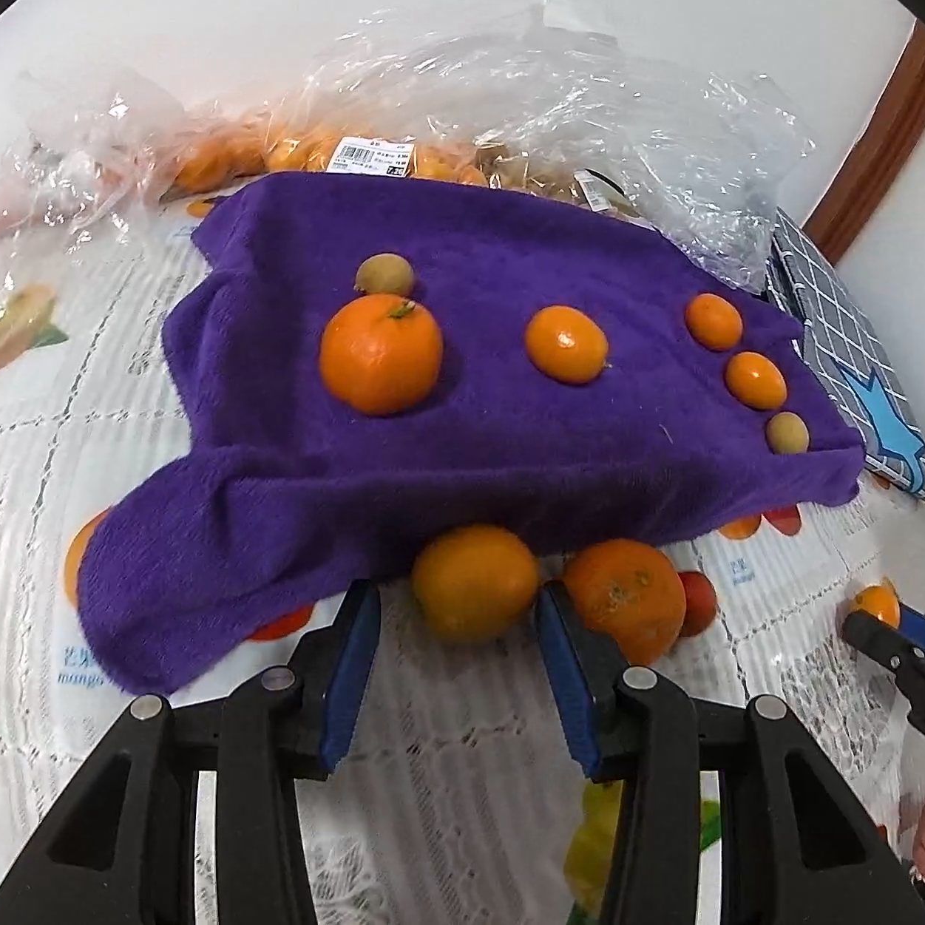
Operator: Between the tangerine at pixel (381, 345) and the purple towel, which is further from where the shot was taken?
Robot: the tangerine
Operator: What's the tangerine at pixel (381, 345)'s width? A rough figure will do. Say it as you would aloud.
Robot: four centimetres
